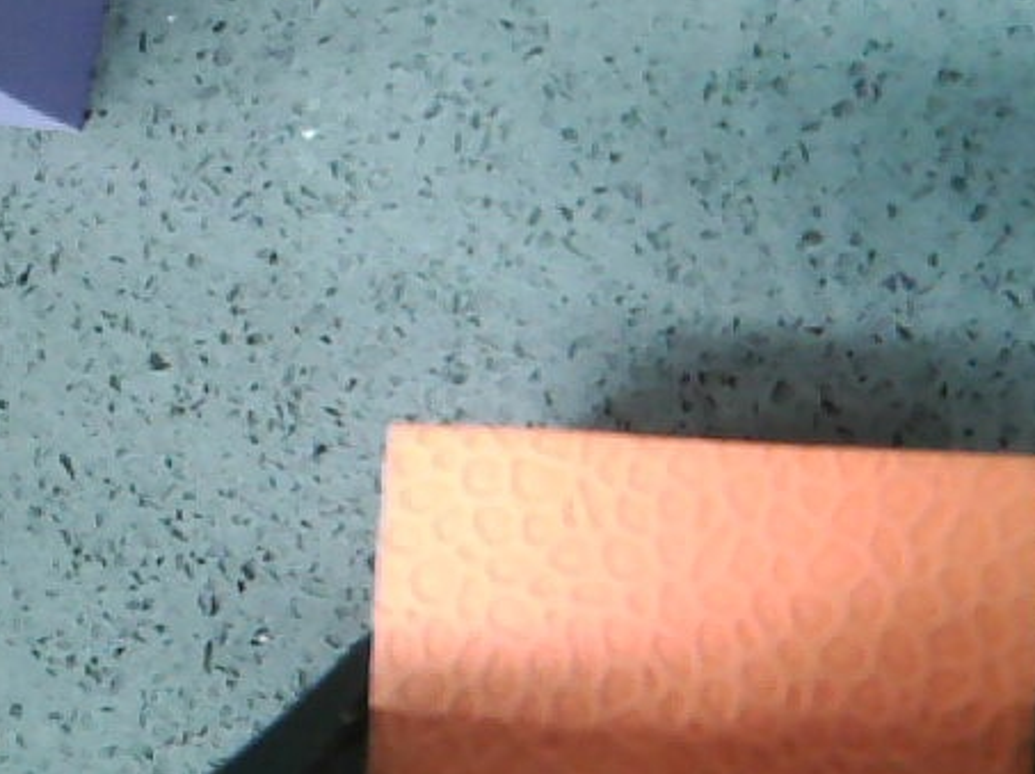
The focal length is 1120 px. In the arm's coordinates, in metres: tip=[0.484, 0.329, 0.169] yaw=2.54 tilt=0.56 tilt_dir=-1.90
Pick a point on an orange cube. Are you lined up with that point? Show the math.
Orange cube: at (707, 704)
Where the gripper would land: (707, 700)
Error right in the image ≈ 0.004 m
Error up in the image ≈ 0.001 m
Image right, in the arm's axes = (cos(yaw), sin(yaw)) = (cos(2.54), sin(2.54)) = (-0.824, 0.566)
Image up, in the arm's axes = (-sin(yaw), cos(yaw)) = (-0.566, -0.824)
Move = error right × image right + error up × image up = 0.004 × (-0.824, 0.566) + 0.001 × (-0.566, -0.824) = (-0.004, 0.001) m
Target = tip + move = (0.484, 0.329) + (-0.004, 0.001) = (0.480, 0.330) m
Length of the move = √((-0.004)² + 0.001²) = 0.004 m
Lined up (within 0.02 m)? 0.004 < 0.02, so yes
